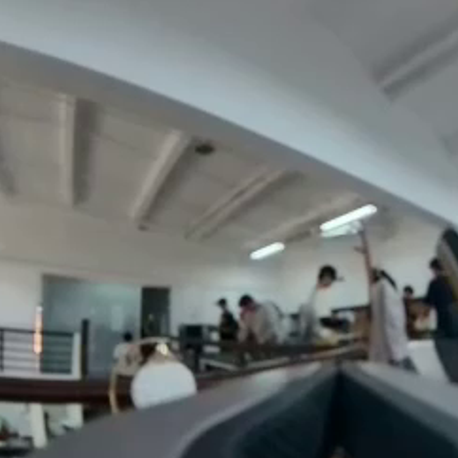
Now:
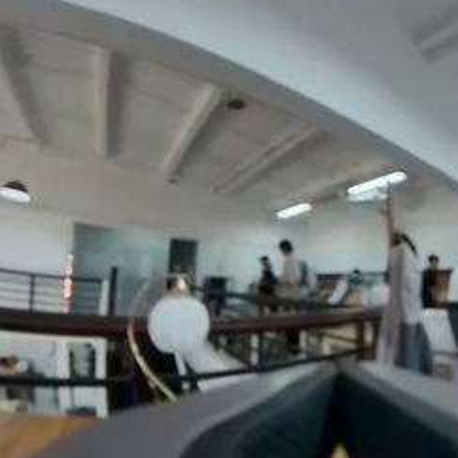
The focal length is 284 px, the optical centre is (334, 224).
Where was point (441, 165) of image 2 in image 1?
[409, 196]
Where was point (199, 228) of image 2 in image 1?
[171, 274]
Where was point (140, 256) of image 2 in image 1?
[112, 306]
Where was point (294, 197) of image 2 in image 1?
[266, 238]
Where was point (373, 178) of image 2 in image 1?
[345, 213]
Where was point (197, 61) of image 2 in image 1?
[165, 110]
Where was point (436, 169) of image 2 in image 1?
[404, 200]
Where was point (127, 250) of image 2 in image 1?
[98, 301]
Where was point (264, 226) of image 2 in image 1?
[237, 268]
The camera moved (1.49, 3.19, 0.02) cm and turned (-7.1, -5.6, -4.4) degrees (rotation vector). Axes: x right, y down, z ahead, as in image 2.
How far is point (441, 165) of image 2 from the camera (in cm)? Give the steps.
In image 1: (409, 196)
Lens distortion: too large to triangulate
Depth ≈ 244.8 cm
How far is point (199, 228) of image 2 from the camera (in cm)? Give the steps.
In image 1: (171, 274)
Lens distortion: too large to triangulate
Depth ≈ 620.8 cm
